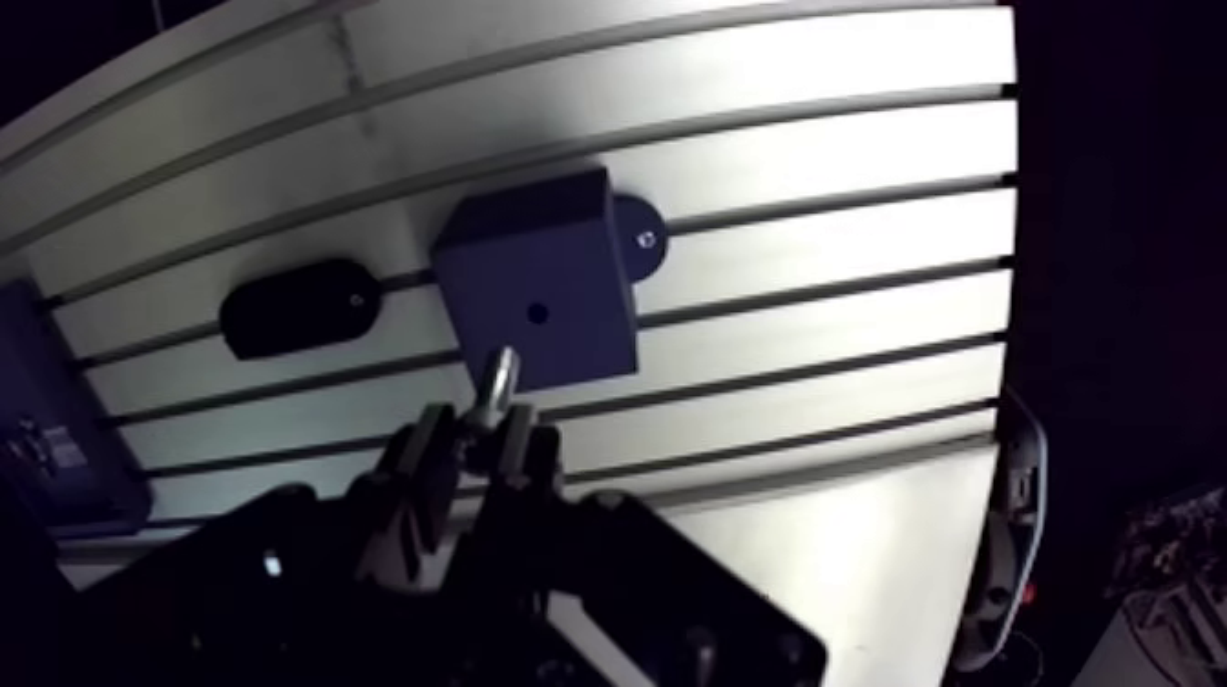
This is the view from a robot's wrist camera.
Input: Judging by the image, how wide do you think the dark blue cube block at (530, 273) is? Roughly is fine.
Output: approx. 8cm
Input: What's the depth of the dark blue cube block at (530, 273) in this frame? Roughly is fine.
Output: approx. 28cm
